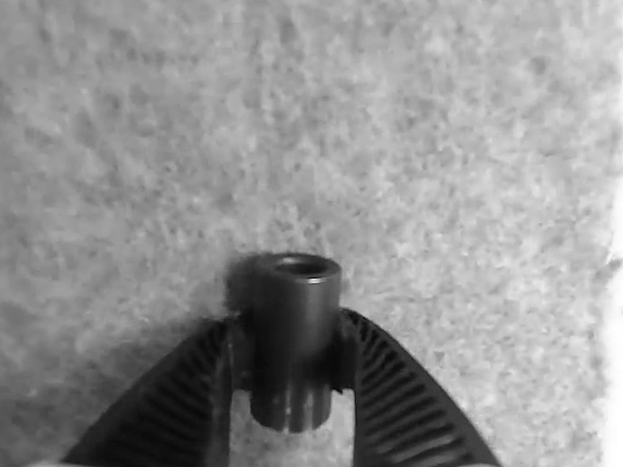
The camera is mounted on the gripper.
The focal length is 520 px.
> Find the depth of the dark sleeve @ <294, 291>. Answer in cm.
approx. 10.2 centimetres
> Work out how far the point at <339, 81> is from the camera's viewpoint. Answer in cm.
approx. 10.8 centimetres
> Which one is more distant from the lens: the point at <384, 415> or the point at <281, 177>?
the point at <281, 177>
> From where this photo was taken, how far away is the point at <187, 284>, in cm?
approx. 11.4 centimetres
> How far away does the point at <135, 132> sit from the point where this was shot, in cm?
approx. 10.4 centimetres
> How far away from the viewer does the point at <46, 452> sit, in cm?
approx. 11.8 centimetres
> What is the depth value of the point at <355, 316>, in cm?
approx. 11.7 centimetres
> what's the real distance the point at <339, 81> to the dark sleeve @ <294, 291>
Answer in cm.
approx. 4.5 centimetres
